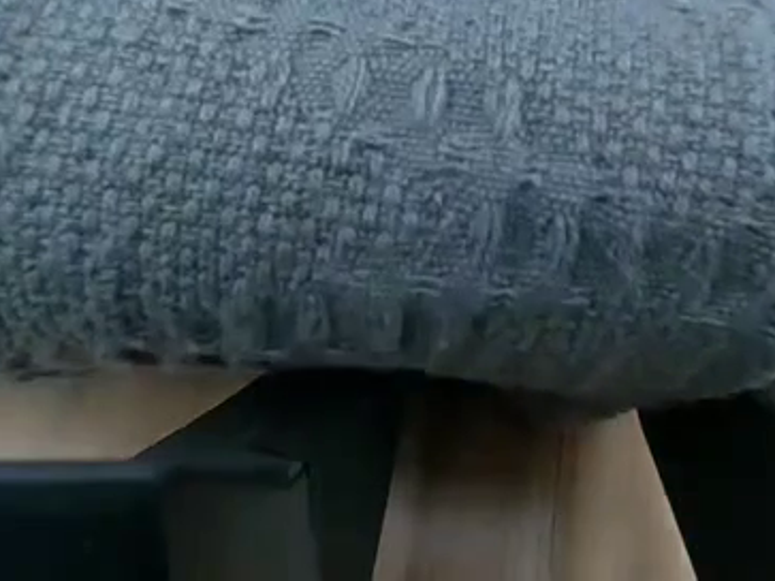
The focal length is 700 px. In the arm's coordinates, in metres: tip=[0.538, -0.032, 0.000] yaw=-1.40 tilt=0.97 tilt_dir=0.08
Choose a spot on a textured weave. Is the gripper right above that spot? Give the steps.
Textured weave: pixel (186, 131)
Where the gripper would land: (524, 318)
Error right in the picture ≈ -0.040 m
Error up in the picture ≈ -0.009 m (measured parallel to the ground, though from here the point appears above the landing spot)
Picture right, in the arm's axes = (cos(yaw), sin(yaw)) = (cos(-1.40), sin(-1.40)) = (0.170, -0.985)
Picture up, in the arm's axes = (-sin(yaw), cos(yaw)) = (0.985, 0.170)
Move = error right · picture right + error up · picture up = -0.040 · (0.170, -0.985) + (-0.009) · (0.985, 0.170) = (-0.016, 0.038) m
New position = tip + move = (0.538, -0.032) + (-0.016, 0.038) = (0.522, 0.006) m
Length of the move = √((-0.016)² + 0.038²) = 0.041 m
Lined up (within 0.02 m)? 0.041 ≥ 0.02, so no
